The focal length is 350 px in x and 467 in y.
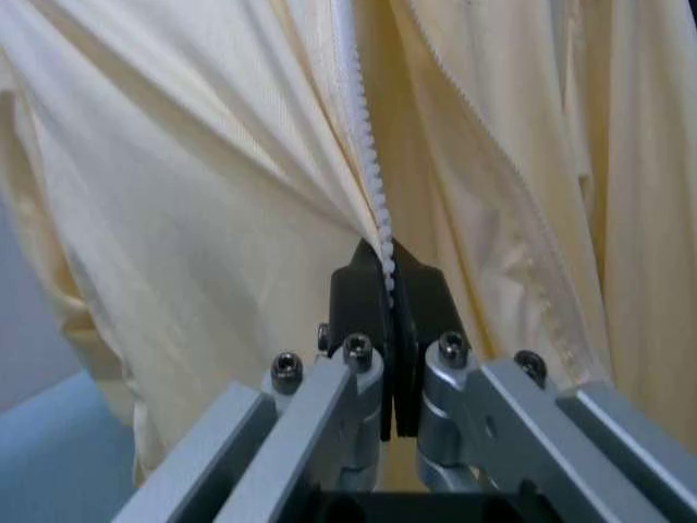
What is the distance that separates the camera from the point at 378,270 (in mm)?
117
